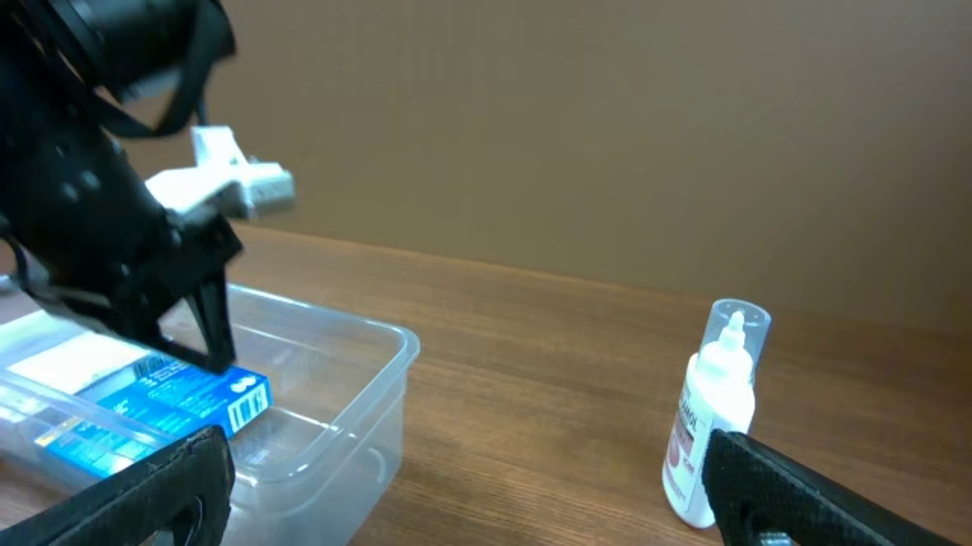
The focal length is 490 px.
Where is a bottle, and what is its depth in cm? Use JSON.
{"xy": [717, 402], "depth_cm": 26.6}
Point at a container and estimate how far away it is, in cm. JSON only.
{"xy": [319, 448], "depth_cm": 21.8}
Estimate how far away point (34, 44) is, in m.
0.194
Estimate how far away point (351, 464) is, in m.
0.256
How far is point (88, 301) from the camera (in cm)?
22.8
